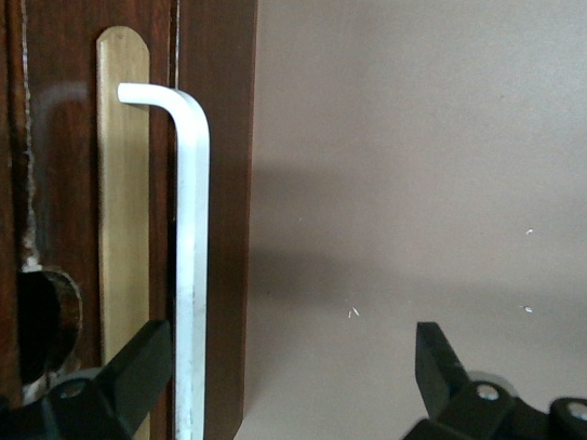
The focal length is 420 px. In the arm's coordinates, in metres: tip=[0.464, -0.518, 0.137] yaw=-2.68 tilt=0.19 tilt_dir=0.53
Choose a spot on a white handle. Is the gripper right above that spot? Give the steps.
White handle: at (184, 109)
Spot straight below the gripper: (343, 249)
Gap right in the image ≈ -0.036 m
Gap up in the image ≈ 0.092 m
Image right, in the arm's axes = (cos(yaw), sin(yaw)) = (cos(-2.68), sin(-2.68)) = (-0.895, -0.445)
Image up, in the arm's axes = (-sin(yaw), cos(yaw)) = (0.445, -0.895)
Move = gap right · image right + gap up · image up = -0.036 · (-0.895, -0.445) + 0.092 · (0.445, -0.895) = (0.073, -0.066) m
Goal = tip + move = (0.464, -0.518) + (0.073, -0.066) = (0.537, -0.584) m
Length of the move = √(0.073² + (-0.066)²) = 0.098 m
Lined up (within 0.02 m)? 0.098 ≥ 0.02, so no
